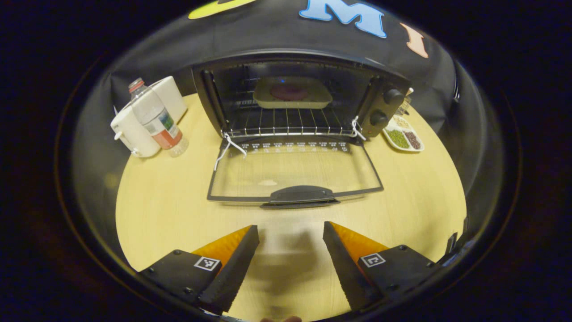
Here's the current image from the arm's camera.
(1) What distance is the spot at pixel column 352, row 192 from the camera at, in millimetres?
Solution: 187 millimetres.
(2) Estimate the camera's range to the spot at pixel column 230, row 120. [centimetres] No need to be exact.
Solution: 26 centimetres.
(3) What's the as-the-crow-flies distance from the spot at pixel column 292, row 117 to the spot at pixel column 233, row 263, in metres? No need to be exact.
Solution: 0.28 metres.
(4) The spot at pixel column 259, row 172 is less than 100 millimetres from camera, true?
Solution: No.
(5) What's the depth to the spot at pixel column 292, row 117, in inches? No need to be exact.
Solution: 11 inches.
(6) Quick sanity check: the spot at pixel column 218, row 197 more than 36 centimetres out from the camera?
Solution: No.
